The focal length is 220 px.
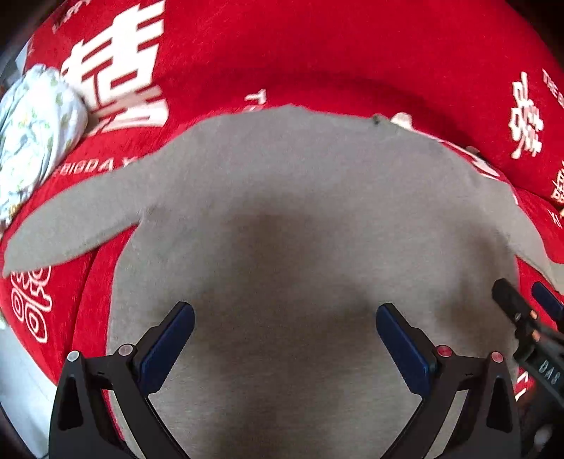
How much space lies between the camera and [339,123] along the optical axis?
0.269m

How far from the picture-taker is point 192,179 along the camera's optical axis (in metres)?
0.199

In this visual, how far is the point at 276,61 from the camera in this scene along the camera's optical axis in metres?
0.238

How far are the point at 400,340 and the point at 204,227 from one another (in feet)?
0.501

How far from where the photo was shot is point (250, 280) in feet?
0.482

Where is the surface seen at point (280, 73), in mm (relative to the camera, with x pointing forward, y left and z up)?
(259, 6, 252)

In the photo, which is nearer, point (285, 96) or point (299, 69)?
point (299, 69)

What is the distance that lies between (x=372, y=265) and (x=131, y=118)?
50.3 centimetres

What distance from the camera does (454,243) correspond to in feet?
0.540

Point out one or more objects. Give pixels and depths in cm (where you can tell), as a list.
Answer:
- soft grey shirt (299, 219): 17.3 cm
- fuzzy red cover (317, 53)

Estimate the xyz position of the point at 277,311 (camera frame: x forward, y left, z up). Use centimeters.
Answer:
(13.7, 0.4, -4.6)

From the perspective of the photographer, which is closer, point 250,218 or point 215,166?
point 250,218

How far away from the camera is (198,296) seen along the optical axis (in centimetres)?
14.0

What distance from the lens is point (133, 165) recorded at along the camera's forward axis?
24.1 centimetres

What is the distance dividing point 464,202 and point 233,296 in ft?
0.892

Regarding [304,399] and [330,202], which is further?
[330,202]

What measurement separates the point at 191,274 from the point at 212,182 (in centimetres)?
9.4

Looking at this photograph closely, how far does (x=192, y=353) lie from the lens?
12.3cm
